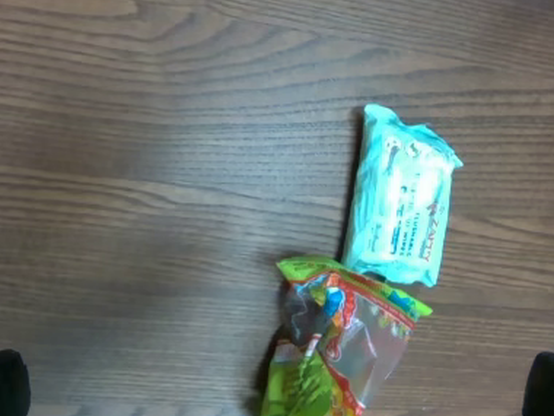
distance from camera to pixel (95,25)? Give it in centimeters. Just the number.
31.9
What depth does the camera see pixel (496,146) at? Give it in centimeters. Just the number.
38.8
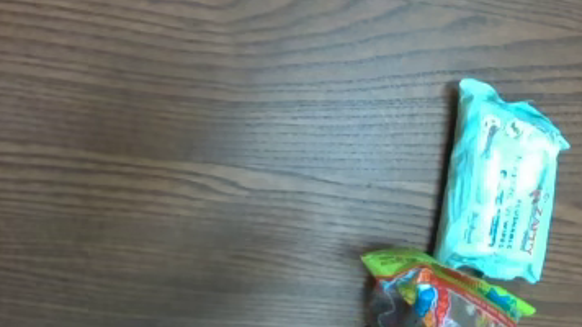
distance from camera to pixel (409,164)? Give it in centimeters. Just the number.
35.2
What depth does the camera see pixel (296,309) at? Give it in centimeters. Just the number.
34.5
